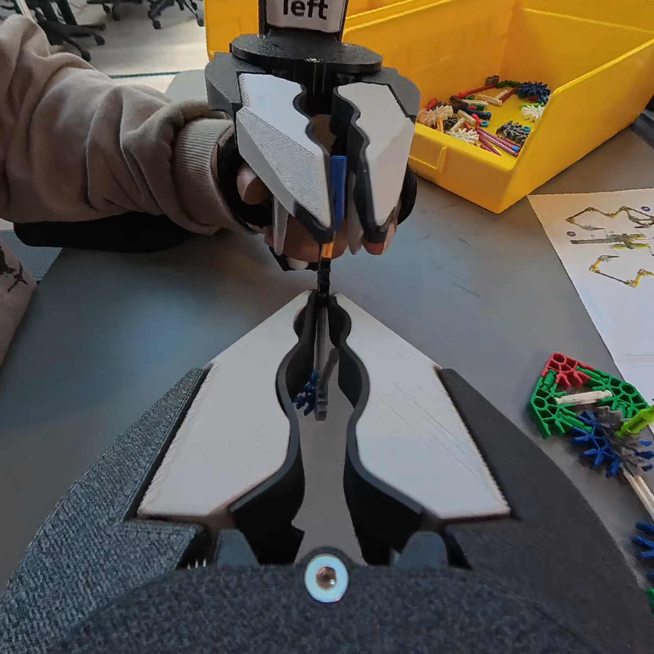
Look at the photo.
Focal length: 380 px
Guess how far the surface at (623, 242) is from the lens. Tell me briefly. Maybe 307 millimetres.
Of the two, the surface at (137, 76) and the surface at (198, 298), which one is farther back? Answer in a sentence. I think the surface at (137, 76).
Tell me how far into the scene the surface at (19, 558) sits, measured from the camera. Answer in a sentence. It's 179 millimetres away.
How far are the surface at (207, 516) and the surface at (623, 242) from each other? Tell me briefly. Estimated: 370 millimetres.
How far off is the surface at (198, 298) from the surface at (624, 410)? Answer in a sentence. They're about 283 millimetres apart.
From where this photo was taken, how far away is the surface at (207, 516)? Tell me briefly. Close to 62 millimetres.
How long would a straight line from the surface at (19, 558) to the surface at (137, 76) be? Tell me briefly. Around 3298 millimetres.
